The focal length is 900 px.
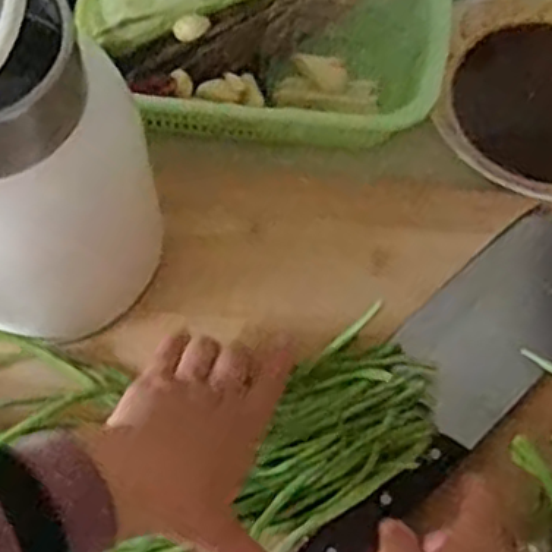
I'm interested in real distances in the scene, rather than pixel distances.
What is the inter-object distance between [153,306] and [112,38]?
20.5cm

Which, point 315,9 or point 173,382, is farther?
point 315,9

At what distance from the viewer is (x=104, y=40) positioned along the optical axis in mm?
667

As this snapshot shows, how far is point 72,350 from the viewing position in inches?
23.03

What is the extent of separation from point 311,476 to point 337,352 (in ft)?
0.268

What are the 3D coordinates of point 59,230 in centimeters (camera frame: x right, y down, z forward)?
(-13.6, -2.8, 56.6)

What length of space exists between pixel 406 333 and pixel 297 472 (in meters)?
0.126

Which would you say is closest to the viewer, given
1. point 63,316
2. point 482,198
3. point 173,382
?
point 173,382

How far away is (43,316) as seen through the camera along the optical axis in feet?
1.897

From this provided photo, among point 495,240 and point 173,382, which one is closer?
point 173,382

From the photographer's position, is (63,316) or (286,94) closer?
(63,316)

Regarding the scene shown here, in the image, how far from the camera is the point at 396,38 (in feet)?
2.219

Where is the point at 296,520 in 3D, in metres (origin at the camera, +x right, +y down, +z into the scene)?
(0.012, 0.144, 0.527)

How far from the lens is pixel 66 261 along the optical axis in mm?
574

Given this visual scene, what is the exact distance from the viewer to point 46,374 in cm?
57.2

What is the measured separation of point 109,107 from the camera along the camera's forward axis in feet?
1.825

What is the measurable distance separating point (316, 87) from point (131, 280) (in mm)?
198

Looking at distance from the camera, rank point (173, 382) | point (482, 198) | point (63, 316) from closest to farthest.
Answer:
point (173, 382) < point (63, 316) < point (482, 198)

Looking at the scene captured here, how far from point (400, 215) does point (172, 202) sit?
16.1 centimetres

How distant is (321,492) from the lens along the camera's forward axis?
53.1 centimetres

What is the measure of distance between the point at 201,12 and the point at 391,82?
5.79 inches

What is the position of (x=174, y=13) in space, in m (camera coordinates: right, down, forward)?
(-0.072, -0.185, 0.648)

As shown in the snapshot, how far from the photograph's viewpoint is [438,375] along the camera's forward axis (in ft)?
1.914
